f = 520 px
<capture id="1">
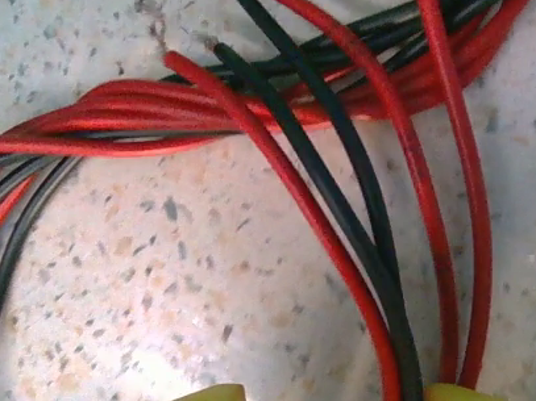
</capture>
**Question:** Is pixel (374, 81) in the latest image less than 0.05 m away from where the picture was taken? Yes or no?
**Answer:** No

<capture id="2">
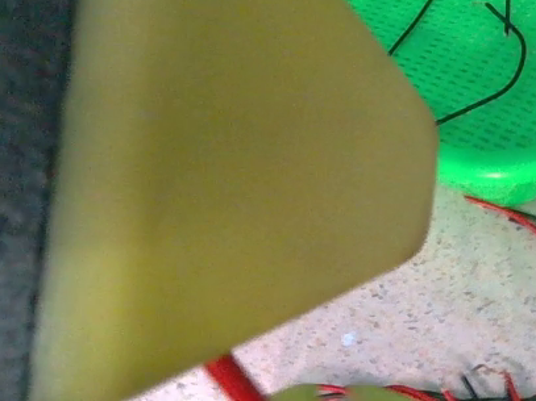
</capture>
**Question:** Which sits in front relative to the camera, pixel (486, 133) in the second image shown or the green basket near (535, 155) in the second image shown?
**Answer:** green basket near (535, 155) in the second image shown

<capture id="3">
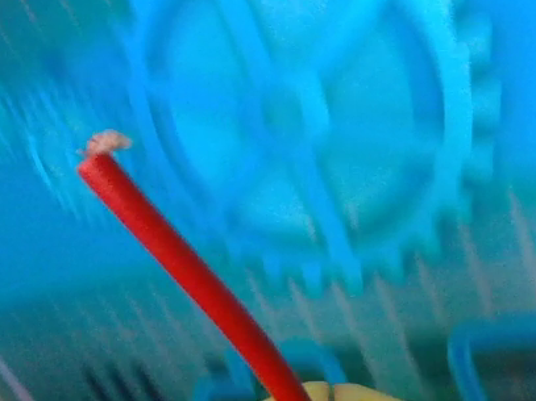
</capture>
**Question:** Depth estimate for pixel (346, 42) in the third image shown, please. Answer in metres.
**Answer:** 0.324

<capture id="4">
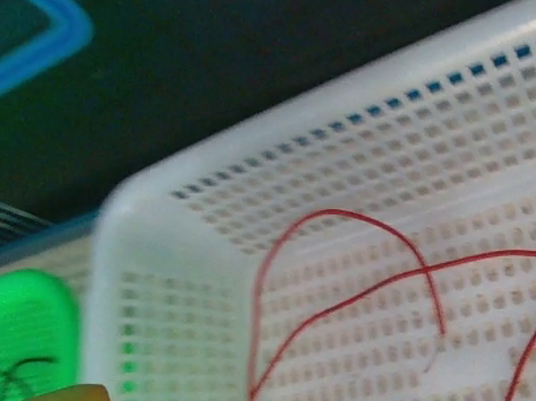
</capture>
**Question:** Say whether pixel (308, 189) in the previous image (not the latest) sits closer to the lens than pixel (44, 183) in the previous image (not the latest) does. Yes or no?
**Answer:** Yes

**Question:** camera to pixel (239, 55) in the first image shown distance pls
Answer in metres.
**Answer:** 0.099

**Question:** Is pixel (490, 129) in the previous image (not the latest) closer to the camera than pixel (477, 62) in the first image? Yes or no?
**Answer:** No

